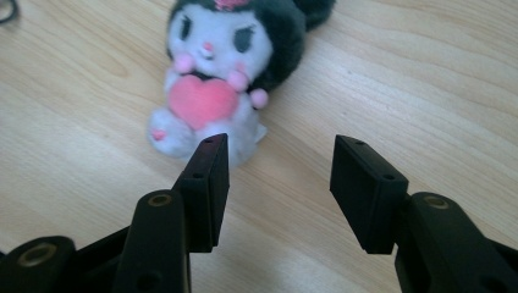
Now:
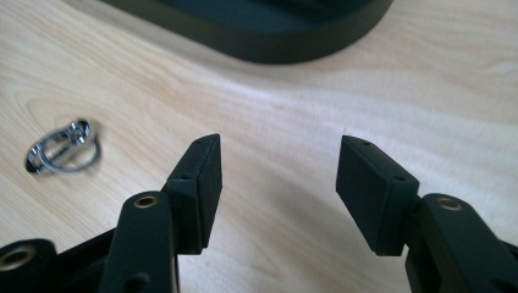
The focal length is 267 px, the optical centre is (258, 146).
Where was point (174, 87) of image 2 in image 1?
out of view
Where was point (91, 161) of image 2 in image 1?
[7, 18]
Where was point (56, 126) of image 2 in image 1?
out of view
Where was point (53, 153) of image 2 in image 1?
out of view
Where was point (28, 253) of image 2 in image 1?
on the gripper
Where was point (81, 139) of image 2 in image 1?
out of view
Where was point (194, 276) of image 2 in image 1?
[124, 117]
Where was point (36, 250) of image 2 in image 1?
on the gripper
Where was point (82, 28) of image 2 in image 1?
out of view
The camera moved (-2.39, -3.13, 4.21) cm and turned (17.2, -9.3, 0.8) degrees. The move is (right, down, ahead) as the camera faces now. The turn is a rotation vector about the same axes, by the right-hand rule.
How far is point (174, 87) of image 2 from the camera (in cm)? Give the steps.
Same point in image 1: out of view, so can't triangulate
Estimated depth ≈ 17.1 cm
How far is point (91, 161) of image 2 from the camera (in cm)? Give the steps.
Same point in image 1: (7, 18)
Lens distortion: small
With the camera's turn undone = (7, 18) rotated by (-17.2, 9.3, -0.8) degrees = (93, 118)
Disparity in y = 118 − 161 = -43 px
Pixels from centre = 118 − 146 = -28 px
Depth = (focal length × move down − pixels from centre × move ahead) / disparity = (267 × (-3.13) − (-28) × 4.21) / (-43) = (-835.71 − (-117.88)) / (-43) = -717.83 / (-43) = 16.7 cm
